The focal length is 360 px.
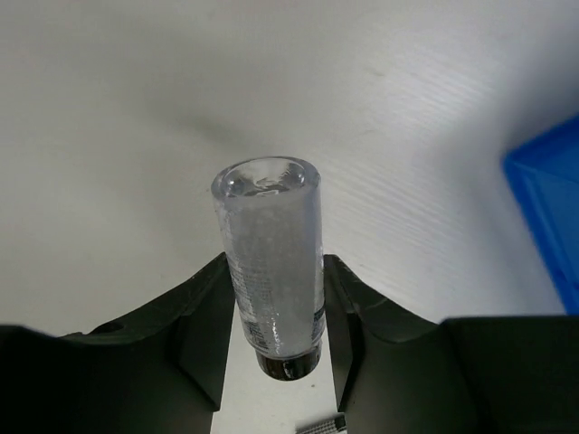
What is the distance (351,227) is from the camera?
20.8 cm

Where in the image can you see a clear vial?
(270, 226)

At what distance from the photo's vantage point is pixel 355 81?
7.05 inches

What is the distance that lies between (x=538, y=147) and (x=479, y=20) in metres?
0.072

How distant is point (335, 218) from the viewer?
0.207m

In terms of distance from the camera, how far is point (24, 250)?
22.0cm

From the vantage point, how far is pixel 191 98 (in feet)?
0.604

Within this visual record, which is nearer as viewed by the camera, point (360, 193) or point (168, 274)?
point (360, 193)

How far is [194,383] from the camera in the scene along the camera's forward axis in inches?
3.24

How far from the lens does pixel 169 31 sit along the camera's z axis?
17.3cm

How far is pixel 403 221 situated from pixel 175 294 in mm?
147

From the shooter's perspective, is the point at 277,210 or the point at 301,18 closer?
the point at 277,210

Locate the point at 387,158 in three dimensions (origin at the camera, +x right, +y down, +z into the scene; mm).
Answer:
(52, -35, 193)

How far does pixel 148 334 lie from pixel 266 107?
0.471 ft

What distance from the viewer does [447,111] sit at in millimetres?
183

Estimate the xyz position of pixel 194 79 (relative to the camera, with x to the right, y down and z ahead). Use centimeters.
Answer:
(-5.0, -7.3, 18.1)

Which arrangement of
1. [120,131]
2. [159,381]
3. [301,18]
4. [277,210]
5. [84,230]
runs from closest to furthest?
[159,381] → [277,210] → [301,18] → [120,131] → [84,230]

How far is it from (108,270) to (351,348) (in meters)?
0.200
